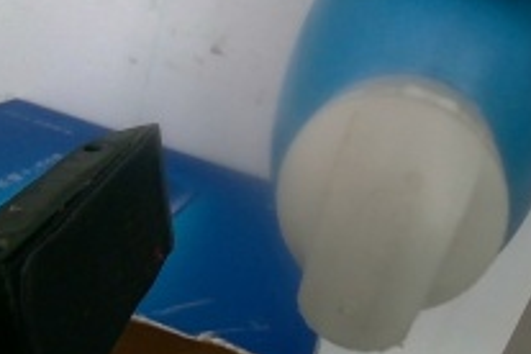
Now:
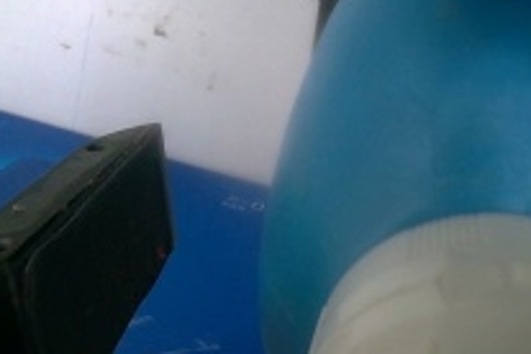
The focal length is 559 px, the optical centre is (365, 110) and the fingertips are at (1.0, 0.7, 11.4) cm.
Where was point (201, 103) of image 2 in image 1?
[251, 116]
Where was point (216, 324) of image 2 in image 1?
[264, 308]
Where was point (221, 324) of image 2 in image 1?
[268, 309]
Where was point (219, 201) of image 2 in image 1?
[265, 205]
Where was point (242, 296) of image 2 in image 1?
[287, 287]
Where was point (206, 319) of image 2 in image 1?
[255, 303]
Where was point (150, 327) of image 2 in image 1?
[210, 306]
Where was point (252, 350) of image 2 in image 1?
[295, 331]
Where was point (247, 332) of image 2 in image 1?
[289, 317]
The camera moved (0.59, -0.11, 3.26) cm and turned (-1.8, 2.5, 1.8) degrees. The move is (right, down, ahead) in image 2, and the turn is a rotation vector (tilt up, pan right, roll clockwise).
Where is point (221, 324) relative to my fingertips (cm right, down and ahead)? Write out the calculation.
Same point in image 1: (268, 309)
Lens distortion: small
Without the rotation = (268, 309) rotated by (1.8, -2.5, -1.8) degrees = (250, 294)
Disparity in y = 294 - 324 = -30 px
Pixels from centre = 294 - 110 = 184 px
Depth = (focal length · move down - pixels from centre · move ahead) / disparity = (559 · (-0.11) - 184 · 3.26) / (-30) = (-61.49 - 599.84) / (-30) = -661.33 / (-30) = 22.0 cm
Right of the camera = (x - centre x) · depth / focal length = (221 - 365) · 22.0 / 559 = -5.7 cm
Down from the camera = (y - centre y) · depth / focal length = (324 - 110) · 22.0 / 559 = 8.4 cm
Offset = (right, down, depth) - fingertips = (-5.7, 8.4, 22.0) - (1.0, 0.7, 11.4) = (-6.7, 7.7, 10.6) cm
Would the fingertips close on that exact spot? no
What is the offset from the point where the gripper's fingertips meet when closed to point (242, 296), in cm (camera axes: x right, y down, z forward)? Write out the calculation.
Same point in image 1: (287, 287)
Lens distortion: small
Without the rotation = (287, 287) rotated by (1.8, -2.5, -1.8) degrees = (268, 272)
Disparity in x = 268 - 242 = 26 px
Pixels from centre = 268 - 365 = -97 px
Depth = (focal length · move right - pixels from centre · move ahead) / disparity = (559 · 0.59 - (-97) · 3.26) / 26 = (329.81 - (-316.22)) / 26 = 646.03 / 26 = 24.8 cm
Right of the camera = (x - centre x) · depth / focal length = (242 - 365) · 24.8 / 559 = -5.5 cm
Down from the camera = (y - centre y) · depth / focal length = (296 - 110) · 24.8 / 559 = 8.3 cm
Offset = (right, down, depth) - fingertips = (-5.5, 8.3, 24.8) - (1.0, 0.7, 11.4) = (-6.5, 7.6, 13.4) cm
Would the fingertips close on that exact spot? no
